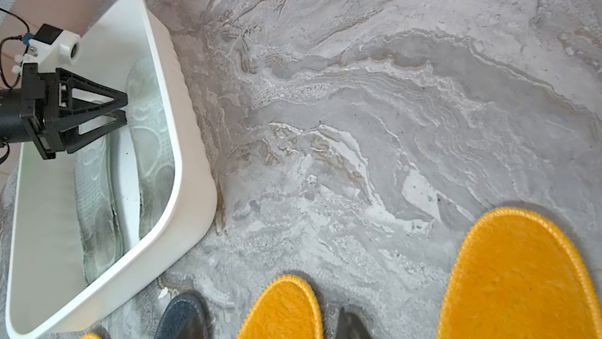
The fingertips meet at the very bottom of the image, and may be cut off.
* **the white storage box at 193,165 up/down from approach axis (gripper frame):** Down: 90 millimetres.
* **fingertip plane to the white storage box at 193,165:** 217 millimetres.
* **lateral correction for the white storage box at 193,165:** Left.
